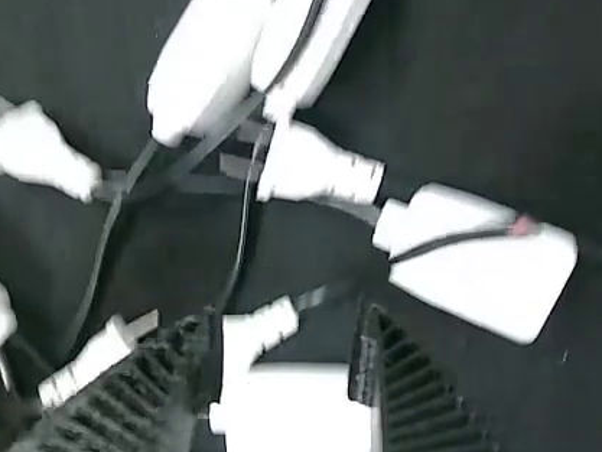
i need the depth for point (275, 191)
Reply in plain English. Point (275, 191) lies at roughly 22.0 cm from the camera.
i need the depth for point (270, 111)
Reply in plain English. Point (270, 111) lies at roughly 21.2 cm from the camera.
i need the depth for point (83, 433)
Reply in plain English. Point (83, 433) lies at roughly 9.3 cm from the camera.
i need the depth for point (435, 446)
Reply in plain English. Point (435, 446) lies at roughly 9.3 cm from the camera.
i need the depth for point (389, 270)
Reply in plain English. Point (389, 270) lies at roughly 22.2 cm from the camera.
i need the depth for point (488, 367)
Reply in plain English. Point (488, 367) lies at roughly 21.8 cm from the camera.
